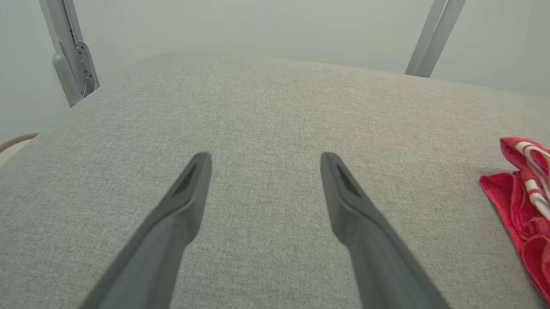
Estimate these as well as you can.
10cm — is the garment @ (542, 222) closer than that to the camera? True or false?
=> False
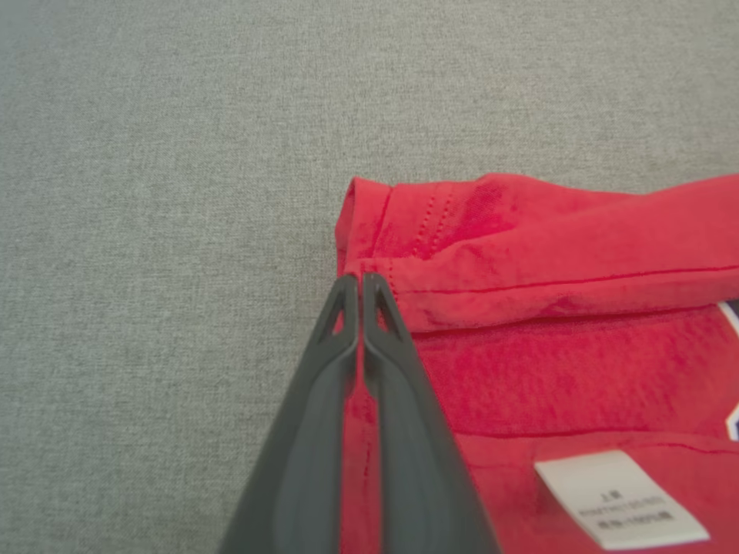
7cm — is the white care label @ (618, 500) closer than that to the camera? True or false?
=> False
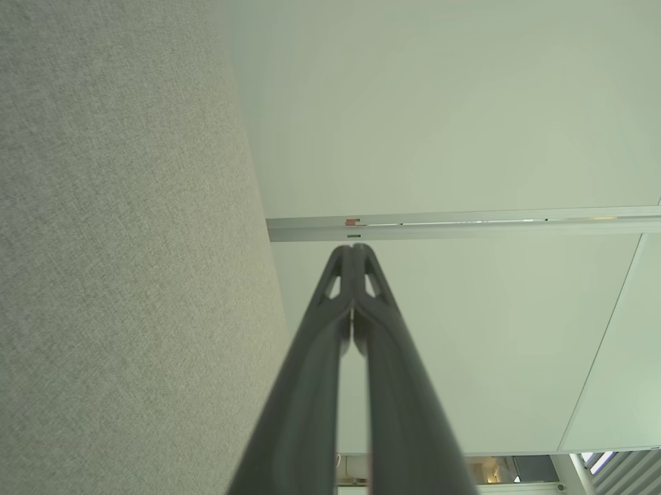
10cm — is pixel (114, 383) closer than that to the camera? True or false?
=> False
